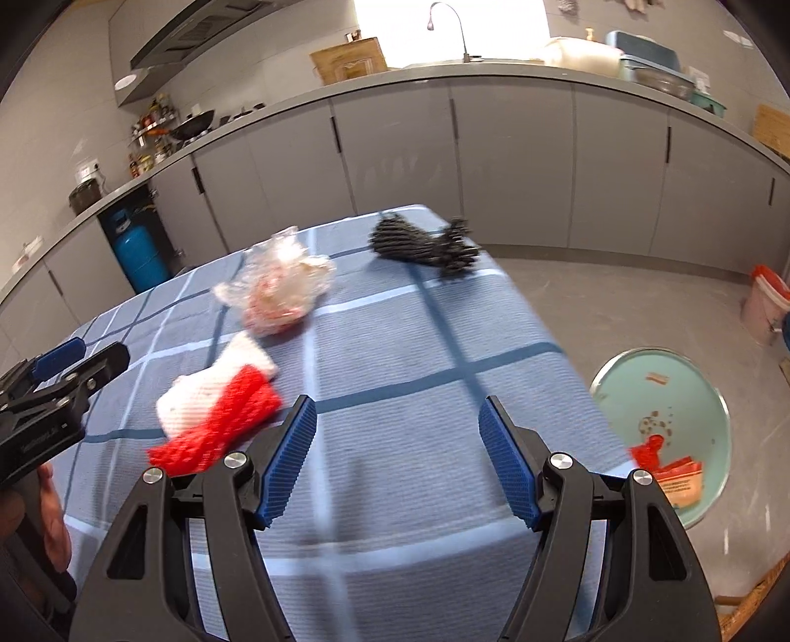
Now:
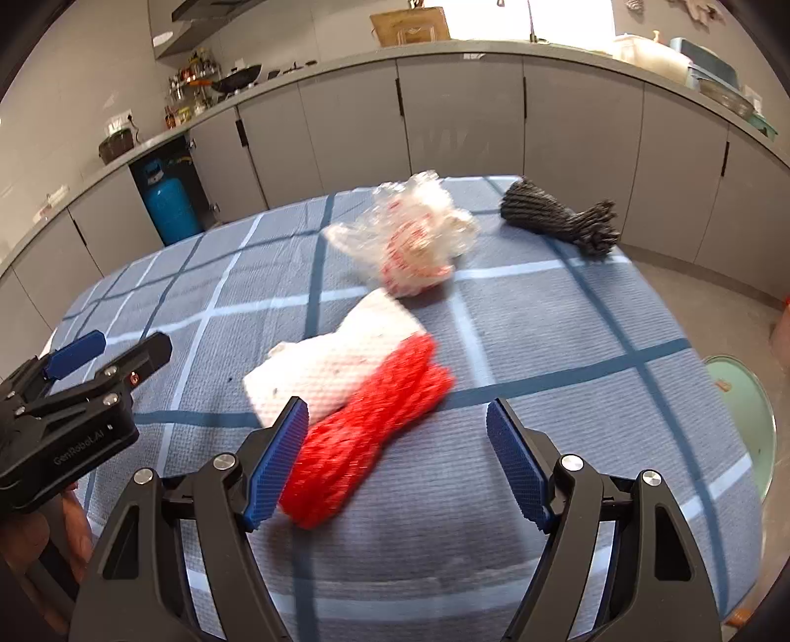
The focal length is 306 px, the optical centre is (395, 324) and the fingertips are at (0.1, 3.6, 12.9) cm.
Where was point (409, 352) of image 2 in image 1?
[238, 380]
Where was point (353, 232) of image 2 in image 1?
[232, 288]
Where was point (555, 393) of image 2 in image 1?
[368, 407]
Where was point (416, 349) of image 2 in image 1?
[243, 377]
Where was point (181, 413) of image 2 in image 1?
[126, 430]
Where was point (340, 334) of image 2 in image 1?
[213, 368]
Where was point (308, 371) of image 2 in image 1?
[191, 394]
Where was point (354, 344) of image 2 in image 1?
[218, 375]
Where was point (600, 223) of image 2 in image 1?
[448, 243]
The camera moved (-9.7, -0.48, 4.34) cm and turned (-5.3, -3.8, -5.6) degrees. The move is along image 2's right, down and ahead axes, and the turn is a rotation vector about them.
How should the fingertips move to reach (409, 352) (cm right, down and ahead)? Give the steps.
Match in image 1: (238, 380)
Lens distortion: too large to triangulate
Depth by eye ≈ 14.3 cm
Right of the camera = (x - centre x) × depth / focal length = (409 - 395) × 14.3 / 306 = 0.7 cm
Down from the camera = (y - centre y) × depth / focal length = (352 - 324) × 14.3 / 306 = 1.3 cm
Offset = (right, down, depth) - fingertips = (0.7, 1.3, 14.3) - (0.1, 3.6, 12.9) = (0.6, -2.3, 1.4) cm
Between the fingers? no
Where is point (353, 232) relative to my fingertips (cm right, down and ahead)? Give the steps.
Match in image 1: (232, 288)
Lens distortion: too large to triangulate
Depth by eye ≈ 20.7 cm
Right of the camera ≈ -2.9 cm
Down from the camera ≈ -6.5 cm
Offset = (right, down, depth) - fingertips = (-2.9, -6.5, 20.7) - (0.1, 3.6, 12.9) = (-3.0, -10.1, 7.8) cm
Between the fingers? no
